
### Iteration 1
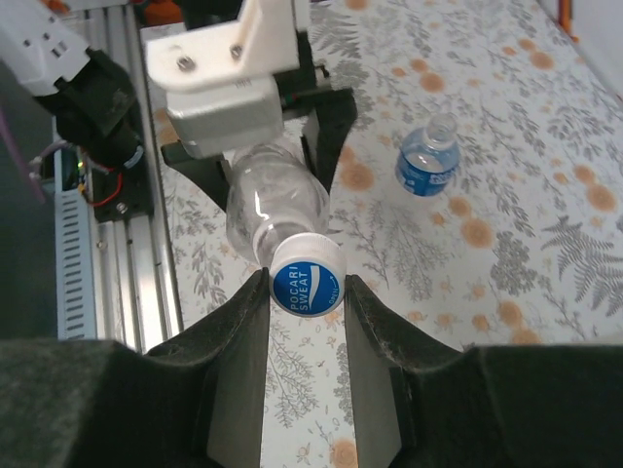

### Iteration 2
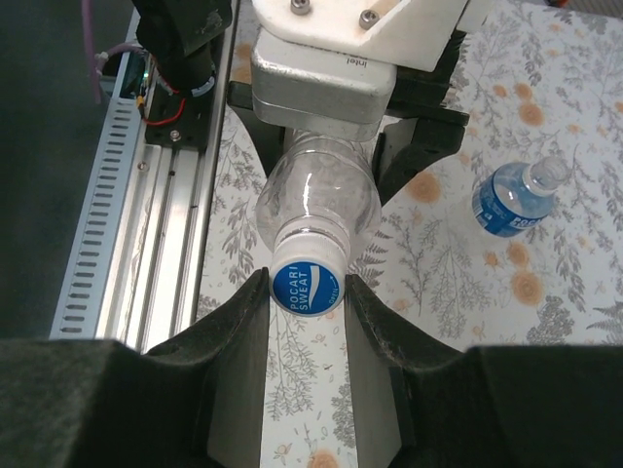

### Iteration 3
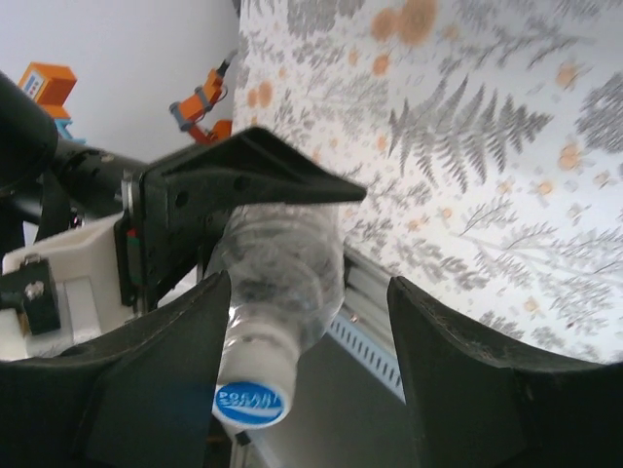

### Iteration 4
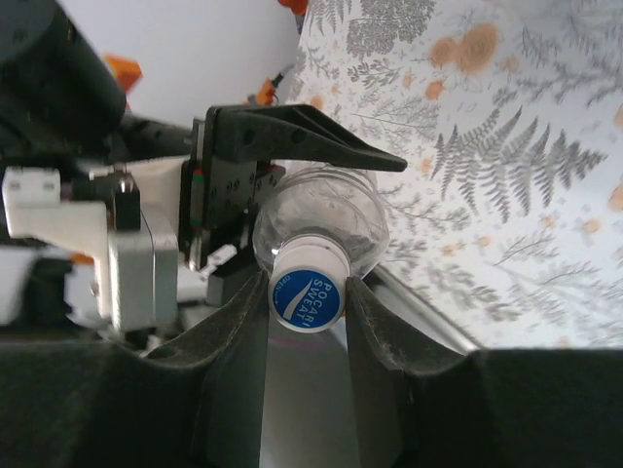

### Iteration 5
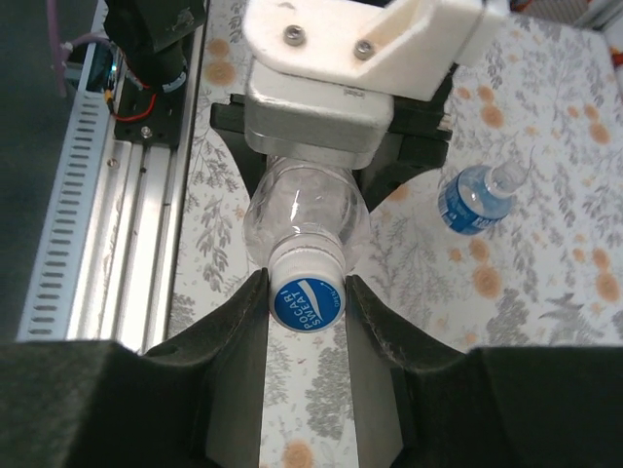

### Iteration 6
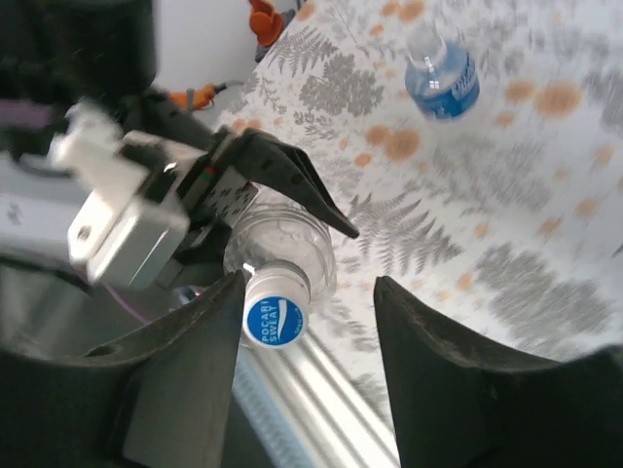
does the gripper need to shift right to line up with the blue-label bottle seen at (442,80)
yes
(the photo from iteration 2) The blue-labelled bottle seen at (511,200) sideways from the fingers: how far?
Close to 18 centimeters right.
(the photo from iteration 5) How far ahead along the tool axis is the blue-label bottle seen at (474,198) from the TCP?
Close to 19 centimeters.
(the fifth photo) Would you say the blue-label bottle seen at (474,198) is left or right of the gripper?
Pretty sure it's right.
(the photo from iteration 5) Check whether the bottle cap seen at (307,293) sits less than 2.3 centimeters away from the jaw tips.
yes
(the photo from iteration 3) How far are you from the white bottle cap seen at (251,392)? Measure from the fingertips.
4 centimeters.
